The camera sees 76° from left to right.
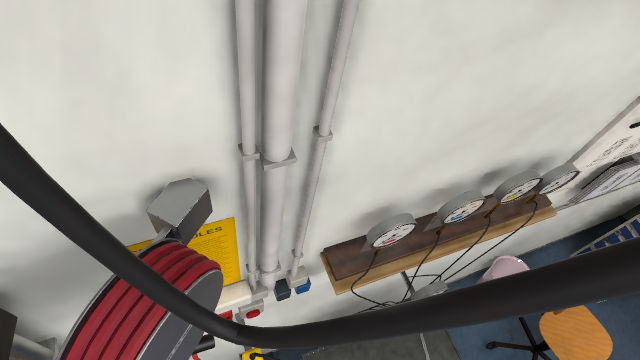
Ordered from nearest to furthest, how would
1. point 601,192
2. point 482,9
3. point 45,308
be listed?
1. point 482,9
2. point 45,308
3. point 601,192

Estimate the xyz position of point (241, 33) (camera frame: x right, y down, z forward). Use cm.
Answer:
(-10.2, -19.1, 53.2)

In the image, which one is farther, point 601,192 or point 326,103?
point 601,192

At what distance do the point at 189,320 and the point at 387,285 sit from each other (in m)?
2.183

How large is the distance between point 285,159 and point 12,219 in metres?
0.487

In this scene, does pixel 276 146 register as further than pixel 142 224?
No

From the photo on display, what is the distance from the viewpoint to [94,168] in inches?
26.69

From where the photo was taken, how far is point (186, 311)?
340 millimetres

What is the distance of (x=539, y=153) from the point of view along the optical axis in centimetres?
146.7

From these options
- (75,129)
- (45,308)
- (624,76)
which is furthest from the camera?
(624,76)

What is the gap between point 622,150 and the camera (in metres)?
1.779

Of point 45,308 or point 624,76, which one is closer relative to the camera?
point 45,308

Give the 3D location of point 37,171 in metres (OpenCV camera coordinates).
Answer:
(-0.145, -0.004, 0.210)

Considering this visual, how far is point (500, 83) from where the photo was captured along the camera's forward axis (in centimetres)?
94.9

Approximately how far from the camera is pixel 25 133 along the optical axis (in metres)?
0.569

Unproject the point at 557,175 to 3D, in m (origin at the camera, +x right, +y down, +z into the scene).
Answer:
(0.830, -0.016, 1.427)

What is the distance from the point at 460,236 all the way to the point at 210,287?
1.100 metres

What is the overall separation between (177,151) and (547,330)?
266.9 centimetres

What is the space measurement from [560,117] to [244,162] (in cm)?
101.9

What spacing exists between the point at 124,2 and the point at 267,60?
19.9cm

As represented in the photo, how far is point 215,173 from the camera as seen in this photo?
81.9 cm

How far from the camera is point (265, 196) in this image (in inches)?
36.52

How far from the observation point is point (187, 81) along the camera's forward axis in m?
0.601
